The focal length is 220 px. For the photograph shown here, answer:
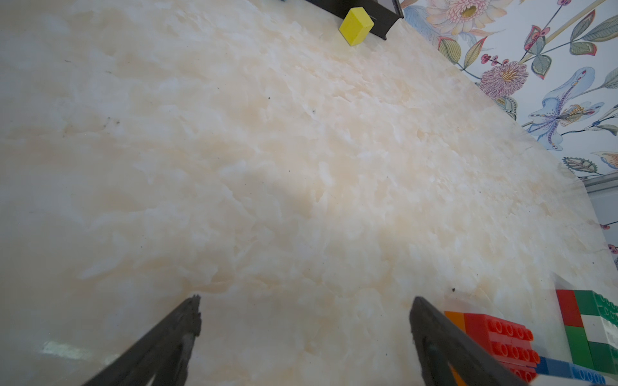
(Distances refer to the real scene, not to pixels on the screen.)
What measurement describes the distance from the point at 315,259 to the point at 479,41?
1.823 feet

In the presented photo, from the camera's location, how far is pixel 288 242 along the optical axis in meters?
0.176

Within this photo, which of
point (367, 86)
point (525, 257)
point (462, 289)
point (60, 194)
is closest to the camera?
point (60, 194)

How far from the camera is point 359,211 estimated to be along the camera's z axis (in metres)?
0.219

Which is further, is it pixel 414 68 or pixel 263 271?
pixel 414 68

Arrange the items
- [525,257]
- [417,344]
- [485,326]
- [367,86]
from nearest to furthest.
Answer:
[417,344] < [485,326] < [367,86] < [525,257]

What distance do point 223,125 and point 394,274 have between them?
205mm

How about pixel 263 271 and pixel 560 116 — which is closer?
pixel 263 271

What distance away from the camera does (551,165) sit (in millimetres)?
535

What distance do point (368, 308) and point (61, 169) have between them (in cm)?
23.5

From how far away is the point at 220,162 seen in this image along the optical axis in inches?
6.78

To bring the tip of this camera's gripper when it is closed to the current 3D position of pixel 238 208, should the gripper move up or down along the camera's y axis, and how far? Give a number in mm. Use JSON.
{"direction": "up", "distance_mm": 36}

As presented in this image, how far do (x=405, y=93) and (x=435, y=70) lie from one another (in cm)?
14.4

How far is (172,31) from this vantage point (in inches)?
7.54

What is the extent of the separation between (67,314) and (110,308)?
0.017 m

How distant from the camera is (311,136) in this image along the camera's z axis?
0.732ft

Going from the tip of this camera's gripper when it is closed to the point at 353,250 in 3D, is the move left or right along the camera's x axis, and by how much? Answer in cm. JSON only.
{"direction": "right", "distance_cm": 4.4}

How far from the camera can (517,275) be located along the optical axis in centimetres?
30.7

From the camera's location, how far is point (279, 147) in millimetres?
202

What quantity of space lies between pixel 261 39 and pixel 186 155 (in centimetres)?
15.4

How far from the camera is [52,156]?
0.129m

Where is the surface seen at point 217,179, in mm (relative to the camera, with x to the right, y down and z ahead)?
(-69, -6, 167)

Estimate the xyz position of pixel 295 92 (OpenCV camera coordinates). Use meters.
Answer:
(-0.011, -0.097, 0.233)

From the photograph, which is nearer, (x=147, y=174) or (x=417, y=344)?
(x=417, y=344)

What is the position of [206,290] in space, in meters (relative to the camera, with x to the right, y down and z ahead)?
(-0.065, 0.062, 0.141)

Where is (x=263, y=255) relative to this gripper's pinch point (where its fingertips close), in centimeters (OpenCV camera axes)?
(-3.2, -0.3, 6.9)

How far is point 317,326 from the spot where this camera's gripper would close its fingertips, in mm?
85
